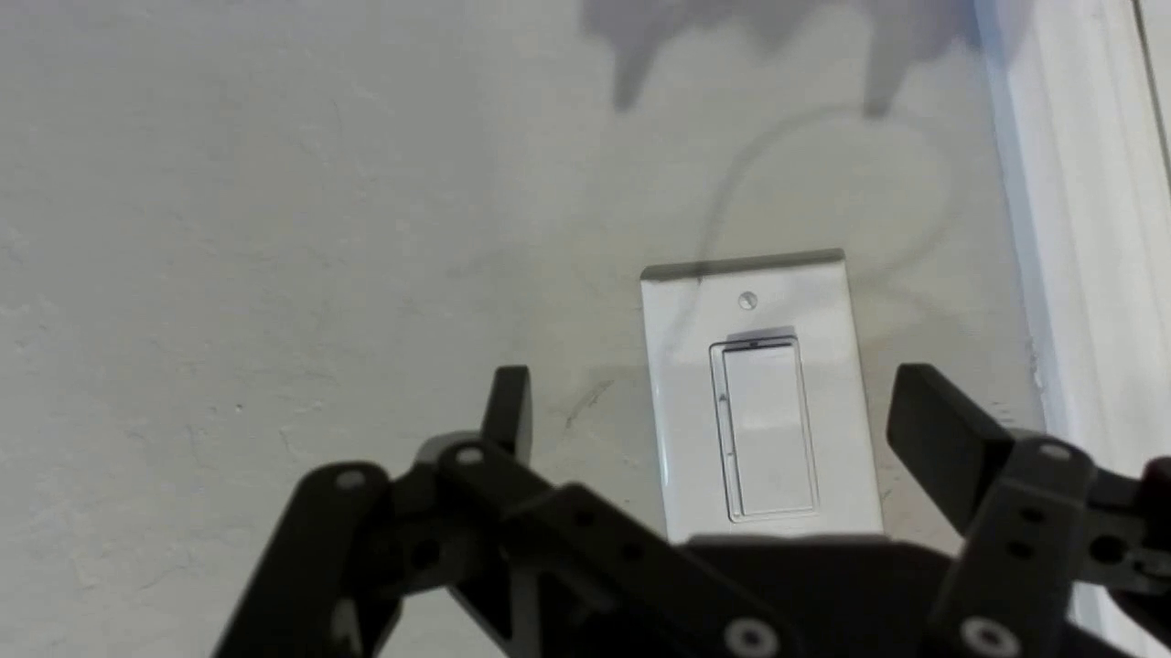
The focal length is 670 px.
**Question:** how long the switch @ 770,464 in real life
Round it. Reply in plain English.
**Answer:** Taking its longest dimension, the switch @ 770,464 measures about 6 cm.

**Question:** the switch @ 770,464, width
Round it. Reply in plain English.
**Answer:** To fit around the switch @ 770,464, the fingers should spread 3 cm.

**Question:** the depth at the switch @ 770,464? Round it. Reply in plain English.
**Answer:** In camera coordinates, the switch @ 770,464 has a depth of 25 cm.

